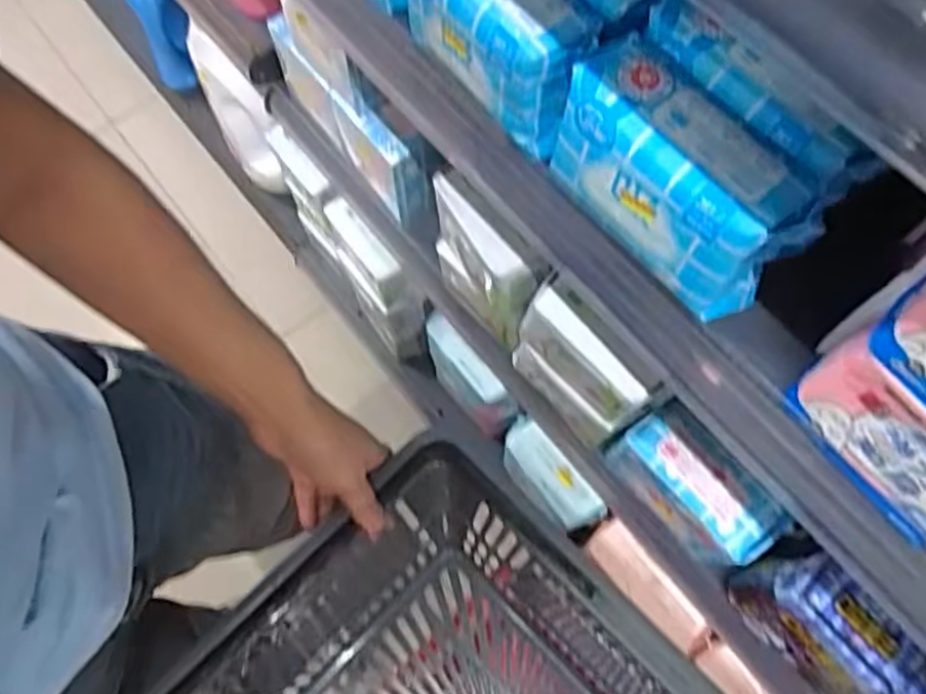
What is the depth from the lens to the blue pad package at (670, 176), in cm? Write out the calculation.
Opposite edges: (574, 67), (774, 259)
Real span parallel to the image plane ≈ 14.5 cm
Span in the image = √((774 - 574)² + (259 - 67)²) = 277 px
Focal length ≈ 730 px
Depth = focal length · real span / span in the image = 730 · 14.5 / 277 = 38.2 cm
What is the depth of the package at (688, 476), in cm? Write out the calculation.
Opposite edges: (634, 423), (762, 558)
Real span parallel to the image plane ≈ 15.9 cm
Span in the image = √((762 - 634)² + (558 - 423)²) = 186 px
Depth = focal length · real span / span in the image = 730 · 15.9 / 186 = 62.4 cm
